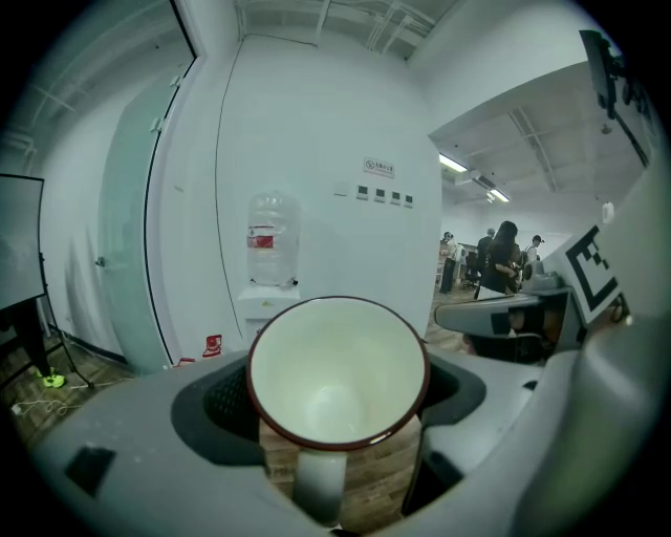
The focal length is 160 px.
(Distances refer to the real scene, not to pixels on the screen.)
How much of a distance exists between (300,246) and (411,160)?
3.742 feet

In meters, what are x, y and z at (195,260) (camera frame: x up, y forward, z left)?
(0.049, 0.781, 0.860)

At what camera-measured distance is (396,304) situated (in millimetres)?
1275

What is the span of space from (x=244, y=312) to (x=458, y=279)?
5.838m

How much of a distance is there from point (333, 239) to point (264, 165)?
0.645 metres

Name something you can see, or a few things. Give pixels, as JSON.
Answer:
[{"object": "white water dispenser", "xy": [269, 298]}]

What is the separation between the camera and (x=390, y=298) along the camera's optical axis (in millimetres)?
1243

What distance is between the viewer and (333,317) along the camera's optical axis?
95 millimetres

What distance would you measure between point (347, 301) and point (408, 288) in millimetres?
1343

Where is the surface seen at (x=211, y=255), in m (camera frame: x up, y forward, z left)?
(0.080, 0.807, 0.751)

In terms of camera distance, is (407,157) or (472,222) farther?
(472,222)

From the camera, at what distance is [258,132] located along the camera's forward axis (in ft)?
2.481

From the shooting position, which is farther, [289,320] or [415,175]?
[415,175]

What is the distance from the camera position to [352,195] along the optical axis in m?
1.010

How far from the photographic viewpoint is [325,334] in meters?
0.092

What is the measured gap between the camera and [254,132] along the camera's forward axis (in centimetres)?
74.8

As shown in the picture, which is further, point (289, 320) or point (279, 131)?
point (279, 131)

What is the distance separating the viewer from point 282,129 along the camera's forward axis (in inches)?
31.31
